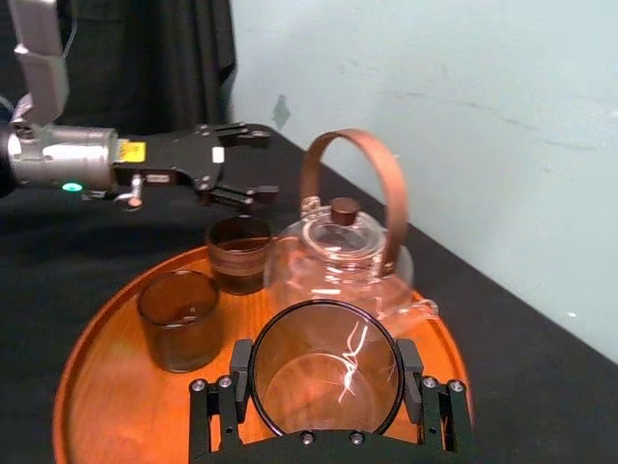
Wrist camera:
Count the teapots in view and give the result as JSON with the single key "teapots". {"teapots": 1}
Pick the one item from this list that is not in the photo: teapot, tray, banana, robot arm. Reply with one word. Banana
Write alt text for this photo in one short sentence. A gripper holds a clear cup above a round orange tray with a glass teapot and two dark cups, while another robot arm reaches in from the left.
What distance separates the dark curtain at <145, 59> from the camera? Approx. 934 mm
